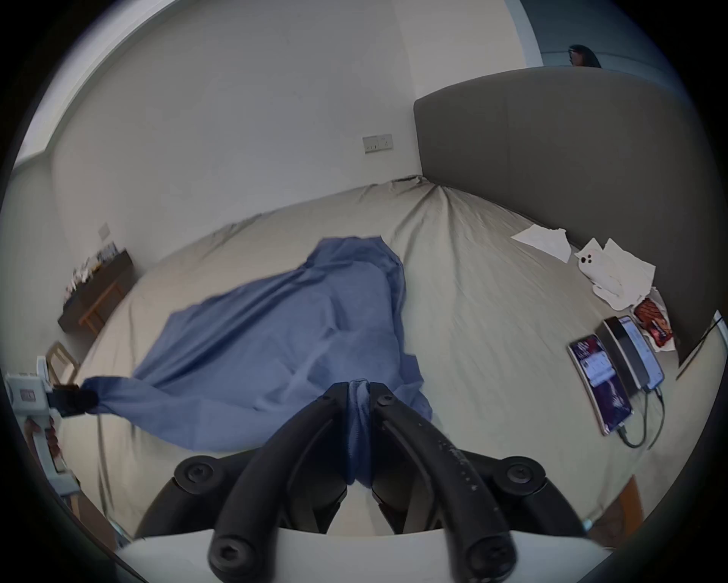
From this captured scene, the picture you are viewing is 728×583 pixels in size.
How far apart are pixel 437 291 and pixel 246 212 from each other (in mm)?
1246

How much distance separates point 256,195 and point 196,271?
0.640 m

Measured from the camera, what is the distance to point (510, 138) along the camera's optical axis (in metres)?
0.460

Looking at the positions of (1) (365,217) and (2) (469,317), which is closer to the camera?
(2) (469,317)

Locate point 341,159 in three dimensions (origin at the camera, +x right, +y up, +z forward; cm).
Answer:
(-13.0, 76.8, 109.3)

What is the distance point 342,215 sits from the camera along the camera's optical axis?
80.5 centimetres

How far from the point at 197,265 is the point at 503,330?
3.466 feet

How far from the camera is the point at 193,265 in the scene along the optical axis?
30.25 inches

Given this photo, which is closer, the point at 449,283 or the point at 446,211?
the point at 449,283

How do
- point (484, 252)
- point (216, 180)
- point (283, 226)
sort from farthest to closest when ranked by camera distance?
point (216, 180) → point (283, 226) → point (484, 252)

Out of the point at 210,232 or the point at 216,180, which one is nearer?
the point at 216,180

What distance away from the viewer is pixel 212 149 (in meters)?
0.857

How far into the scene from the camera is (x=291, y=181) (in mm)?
1105

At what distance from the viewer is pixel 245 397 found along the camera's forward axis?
243 mm

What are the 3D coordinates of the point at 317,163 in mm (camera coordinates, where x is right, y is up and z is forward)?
(-270, 736, 1079)

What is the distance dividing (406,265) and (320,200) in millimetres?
844

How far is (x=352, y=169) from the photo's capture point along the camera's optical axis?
1.141m

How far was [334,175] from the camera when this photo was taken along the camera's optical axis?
113.9 cm

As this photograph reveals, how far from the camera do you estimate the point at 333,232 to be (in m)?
0.678

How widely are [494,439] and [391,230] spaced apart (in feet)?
1.829

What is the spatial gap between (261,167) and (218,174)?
27.6cm

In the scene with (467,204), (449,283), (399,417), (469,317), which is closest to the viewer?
(399,417)

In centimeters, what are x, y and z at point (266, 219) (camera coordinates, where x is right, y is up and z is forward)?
(-51.7, 38.4, 102.8)
